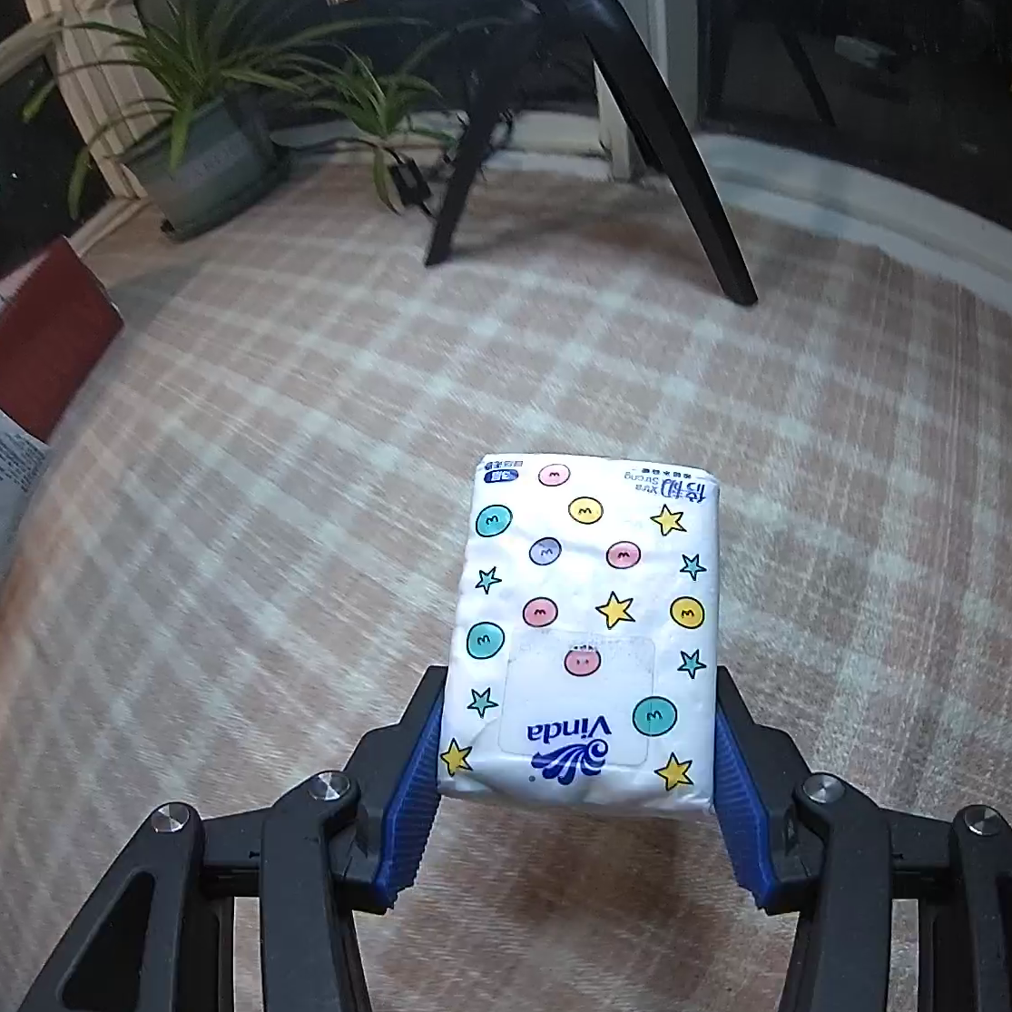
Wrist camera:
Prompt: Give your best guess for how wide the small white patterned pack at <584, 643> is. Use meters. Just the number.
Response: 0.049

Prompt: From where this photo was taken, how far away is the small white patterned pack at <584, 643>? Use meters. Just the number.
Response: 0.100

